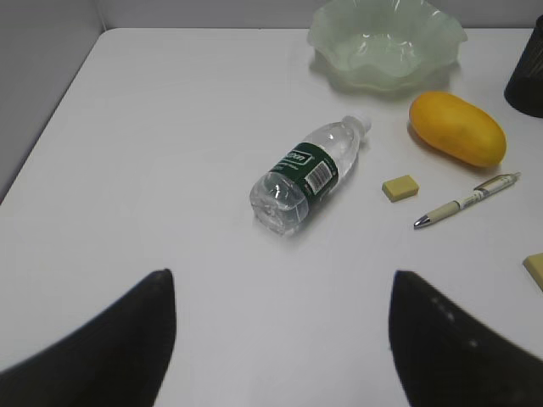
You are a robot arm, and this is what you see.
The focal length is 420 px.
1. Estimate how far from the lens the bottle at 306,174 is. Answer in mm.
398 millimetres
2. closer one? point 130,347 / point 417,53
Point 130,347
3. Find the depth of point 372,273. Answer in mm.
390 millimetres
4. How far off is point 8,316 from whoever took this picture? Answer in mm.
369 millimetres
